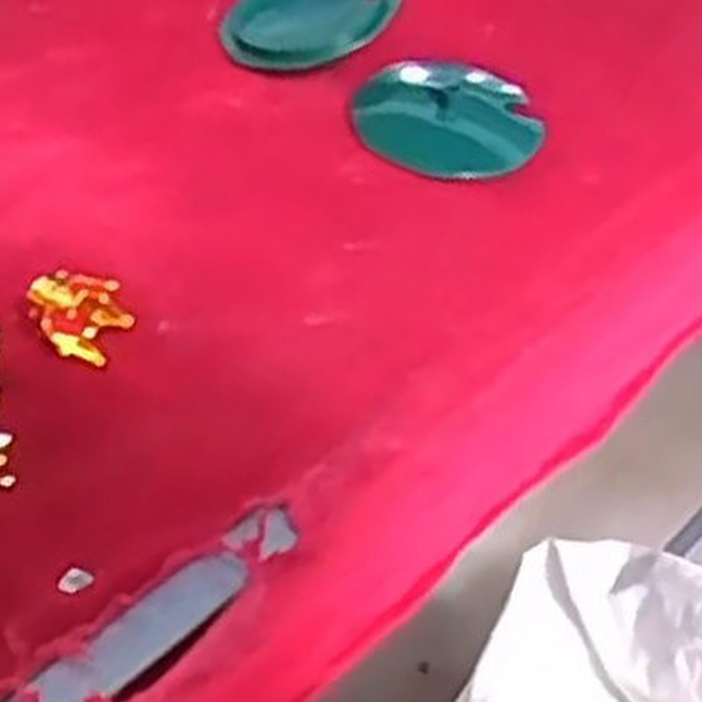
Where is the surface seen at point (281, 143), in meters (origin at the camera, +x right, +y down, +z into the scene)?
(-0.028, -0.082, 0.532)

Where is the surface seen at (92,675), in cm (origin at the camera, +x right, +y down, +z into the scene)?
(-7.0, 8.8, 34.6)

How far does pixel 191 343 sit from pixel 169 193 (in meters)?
0.08

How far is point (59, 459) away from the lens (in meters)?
0.40

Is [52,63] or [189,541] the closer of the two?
[189,541]

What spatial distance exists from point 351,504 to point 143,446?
0.224 feet

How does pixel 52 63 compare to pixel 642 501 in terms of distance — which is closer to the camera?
pixel 52 63

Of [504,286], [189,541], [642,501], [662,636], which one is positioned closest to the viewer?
[189,541]

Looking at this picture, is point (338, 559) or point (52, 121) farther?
point (52, 121)

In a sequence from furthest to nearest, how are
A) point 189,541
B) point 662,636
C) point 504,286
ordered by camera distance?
point 662,636
point 504,286
point 189,541

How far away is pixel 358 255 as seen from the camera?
488mm

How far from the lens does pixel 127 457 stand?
15.93 inches

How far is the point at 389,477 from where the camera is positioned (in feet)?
1.36

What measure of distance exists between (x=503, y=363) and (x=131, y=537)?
146 mm

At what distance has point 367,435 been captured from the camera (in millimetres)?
418

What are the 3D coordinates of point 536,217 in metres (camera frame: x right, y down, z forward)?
(0.070, -0.050, 0.514)

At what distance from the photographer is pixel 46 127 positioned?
0.52m

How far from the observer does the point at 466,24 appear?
0.60 meters

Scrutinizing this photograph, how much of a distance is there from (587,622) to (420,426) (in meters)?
0.54

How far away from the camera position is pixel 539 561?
36.13 inches

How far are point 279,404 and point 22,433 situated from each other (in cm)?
8.5

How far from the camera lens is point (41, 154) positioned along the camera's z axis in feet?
1.66

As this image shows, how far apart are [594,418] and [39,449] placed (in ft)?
0.89
